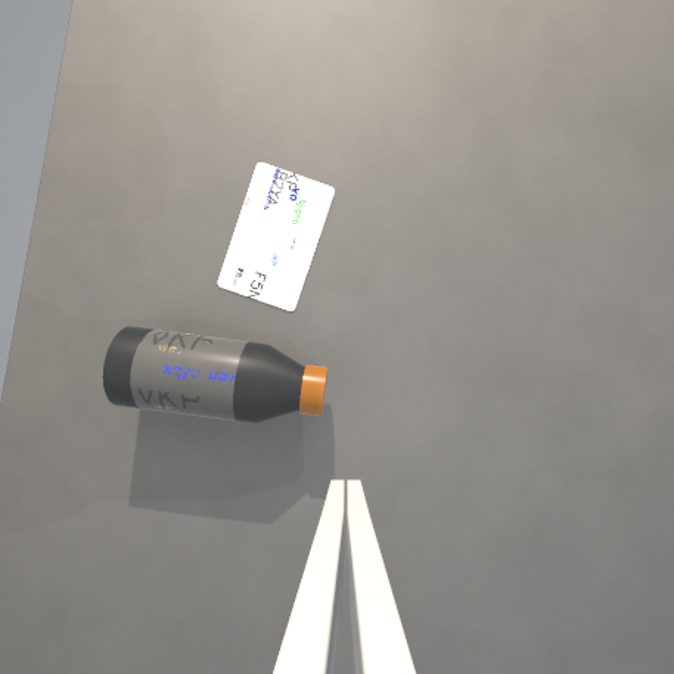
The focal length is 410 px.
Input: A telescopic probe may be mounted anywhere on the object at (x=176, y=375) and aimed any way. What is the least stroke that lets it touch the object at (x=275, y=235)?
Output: around 29mm
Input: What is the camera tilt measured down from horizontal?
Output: around 89°
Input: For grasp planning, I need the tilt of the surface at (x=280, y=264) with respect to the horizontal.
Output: around 0°
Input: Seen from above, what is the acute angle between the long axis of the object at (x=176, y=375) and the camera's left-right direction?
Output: around 8°
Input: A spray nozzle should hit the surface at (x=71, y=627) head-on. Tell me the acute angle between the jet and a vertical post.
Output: around 0°
